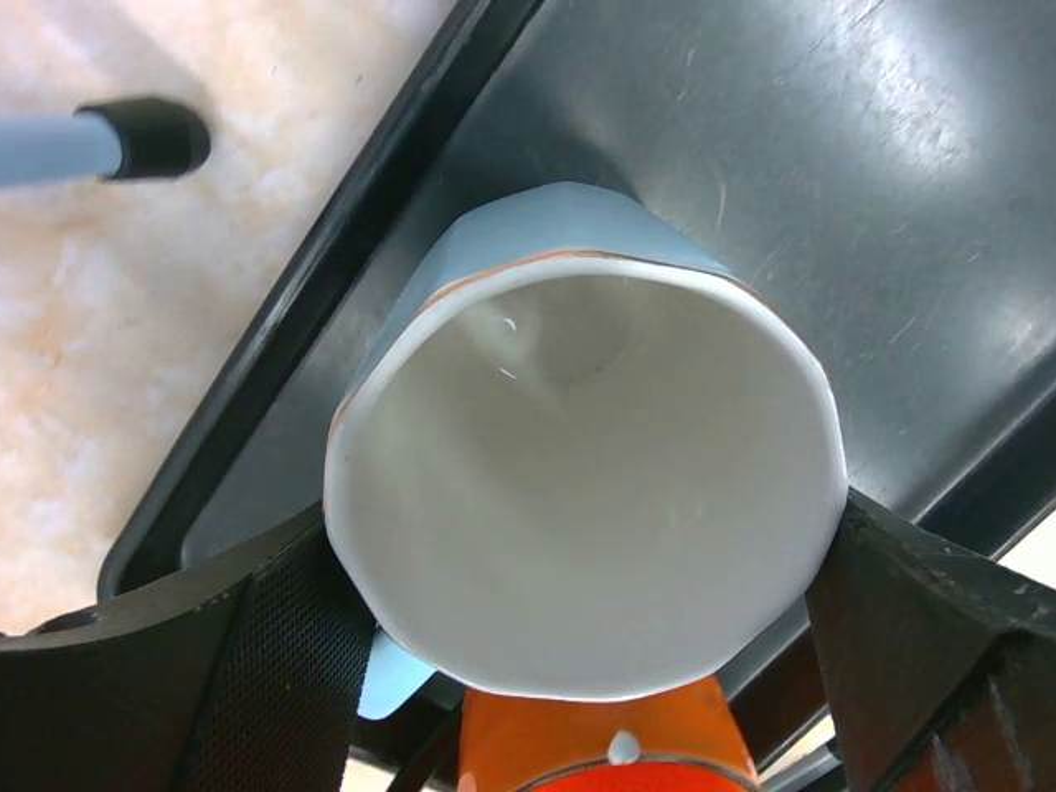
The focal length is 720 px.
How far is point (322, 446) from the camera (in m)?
0.223
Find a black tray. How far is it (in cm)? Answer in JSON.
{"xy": [956, 215], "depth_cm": 21.7}
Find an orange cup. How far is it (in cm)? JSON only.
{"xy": [593, 751], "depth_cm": 17.7}
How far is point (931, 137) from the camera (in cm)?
20.6
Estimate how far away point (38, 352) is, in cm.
20.1
